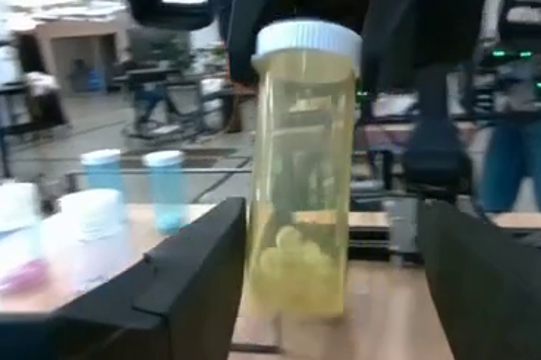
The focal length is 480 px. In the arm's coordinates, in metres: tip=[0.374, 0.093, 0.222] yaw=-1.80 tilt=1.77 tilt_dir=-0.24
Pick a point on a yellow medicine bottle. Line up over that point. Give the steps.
Yellow medicine bottle: pixel (296, 189)
Going straight down, the gripper lands at: (343, 222)
Gap right in the picture: about -0.010 m
Gap up in the picture: about -0.006 m (measured in the arm's xy plane; from this camera angle, the point appears above the landing spot)
Picture right, in the arm's axes = (cos(yaw), sin(yaw)) = (cos(-1.80), sin(-1.80)) = (-0.227, -0.974)
Picture up, in the arm's axes = (-sin(yaw), cos(yaw)) = (0.974, -0.227)
Move = gap right * picture right + gap up * picture up = -0.010 * (-0.227, -0.974) + (-0.006) * (0.974, -0.227) = (-0.004, 0.011) m
New position = tip + move = (0.374, 0.093) + (-0.004, 0.011) = (0.370, 0.104) m
Distance to move = sqrt((-0.004)^2 + 0.011^2) = 0.012 m
Lined up to begin with (within 0.02 m)? 0.012 < 0.02, so yes
